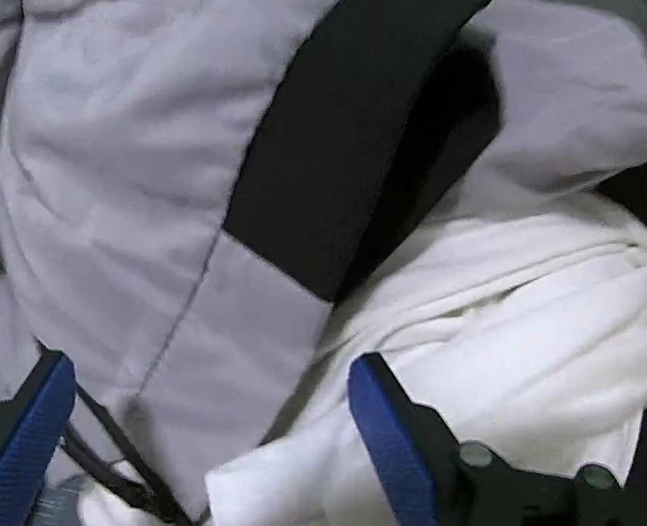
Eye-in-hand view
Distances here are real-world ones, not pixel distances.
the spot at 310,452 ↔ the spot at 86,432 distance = 85 millimetres.
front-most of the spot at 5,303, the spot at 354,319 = The spot at 354,319.
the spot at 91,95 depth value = 156 millimetres.
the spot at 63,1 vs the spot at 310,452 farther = The spot at 63,1.
